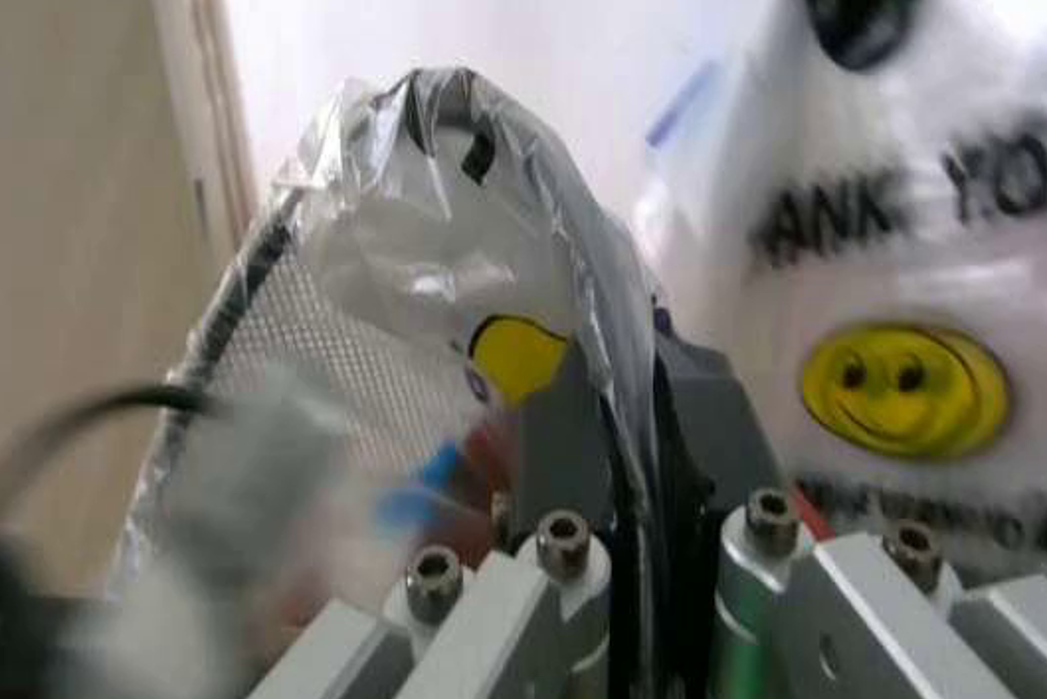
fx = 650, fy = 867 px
Roughly how long would you say the smiley at pixel (x=895, y=389) is? No need to be exact. Use a full sentence. The physical length of the smiley at pixel (x=895, y=389) comes to roughly 118 millimeters.
